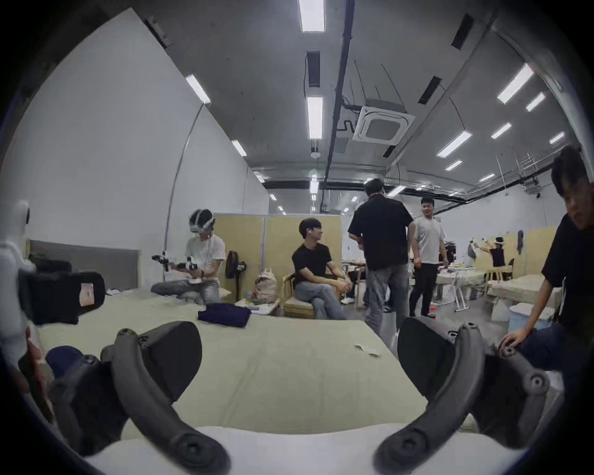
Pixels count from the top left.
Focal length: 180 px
Given the spot at pixel (x=296, y=389) and the spot at pixel (x=338, y=203), the farther one from the lens is the spot at pixel (x=338, y=203).
Behind the spot at pixel (x=160, y=271), at a greater camera distance, sits the spot at pixel (x=384, y=160), by 5.51 meters.
Relative to the camera, the spot at pixel (x=436, y=140) sits at a depth of 4.34 meters.
The spot at pixel (x=183, y=201) is at a depth of 1.99 meters.
